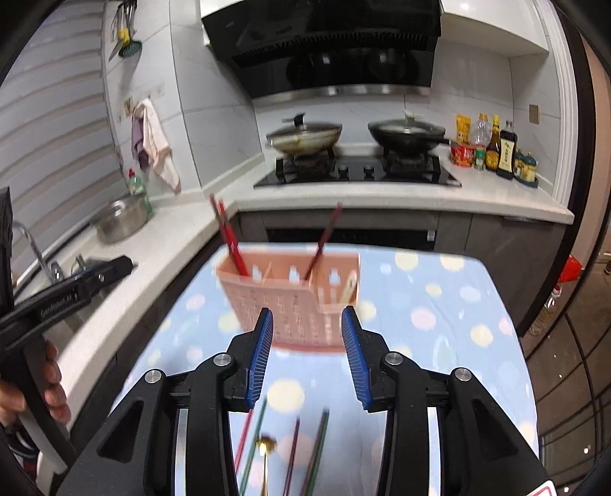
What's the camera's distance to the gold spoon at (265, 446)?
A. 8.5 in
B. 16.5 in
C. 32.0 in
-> A
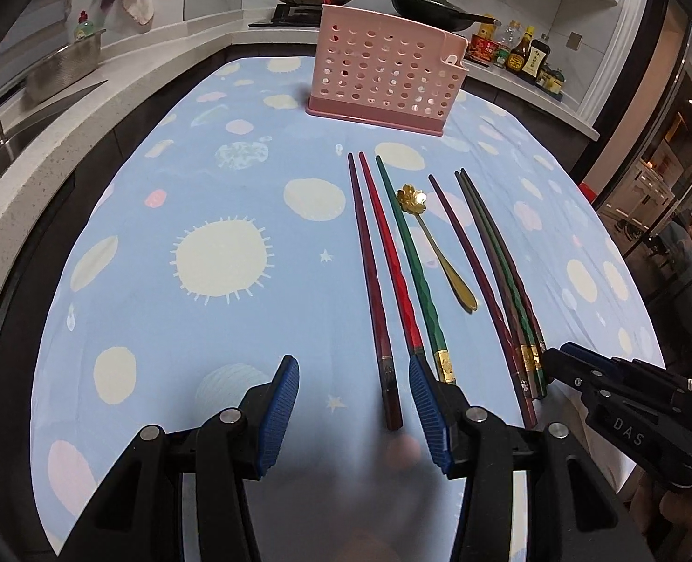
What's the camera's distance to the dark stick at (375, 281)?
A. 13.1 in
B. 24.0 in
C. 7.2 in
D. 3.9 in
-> C
